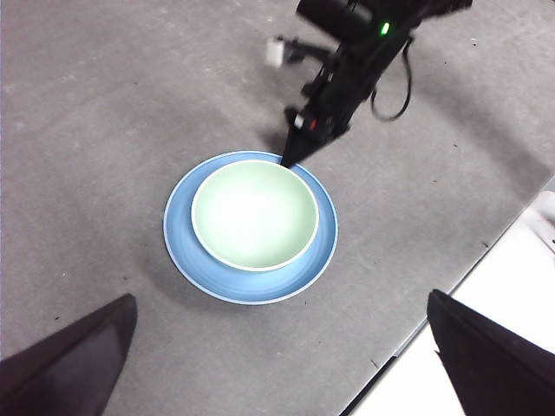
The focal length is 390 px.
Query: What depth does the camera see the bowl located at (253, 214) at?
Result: Close to 18.7 inches.
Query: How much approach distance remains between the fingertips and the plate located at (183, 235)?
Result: Around 12.1 inches forward.
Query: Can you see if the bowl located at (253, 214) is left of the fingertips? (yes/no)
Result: yes
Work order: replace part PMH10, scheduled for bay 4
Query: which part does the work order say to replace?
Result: PMH10
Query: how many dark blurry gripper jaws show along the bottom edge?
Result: two
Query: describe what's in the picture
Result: A pale green round dish sits on a blue one on a grey surface, with a black object with green tips next to them and blurry gripper jaws in the bottom corners.
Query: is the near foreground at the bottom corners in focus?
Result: no, it's blurry
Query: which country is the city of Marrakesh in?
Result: Marrakesh is in Morocco.
